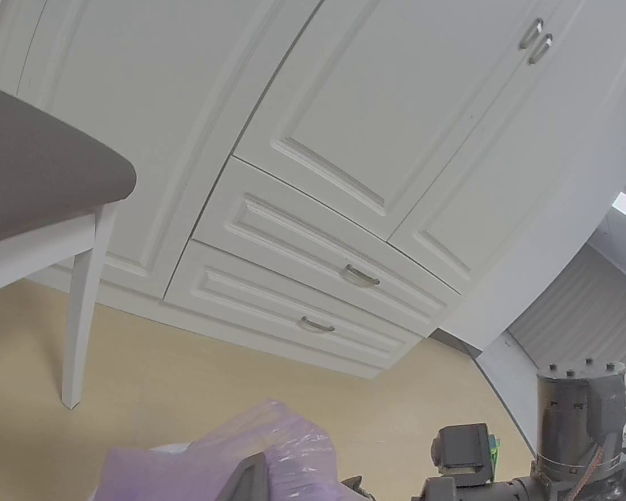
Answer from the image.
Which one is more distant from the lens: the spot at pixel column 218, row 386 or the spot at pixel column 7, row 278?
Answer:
The spot at pixel column 218, row 386
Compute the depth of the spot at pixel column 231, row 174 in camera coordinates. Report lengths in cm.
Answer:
About 52.5 centimetres
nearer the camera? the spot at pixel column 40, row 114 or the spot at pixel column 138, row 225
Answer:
The spot at pixel column 40, row 114
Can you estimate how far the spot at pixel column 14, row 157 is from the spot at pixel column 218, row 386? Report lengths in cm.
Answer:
About 60.5 centimetres
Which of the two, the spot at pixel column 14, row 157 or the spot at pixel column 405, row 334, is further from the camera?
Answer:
The spot at pixel column 405, row 334
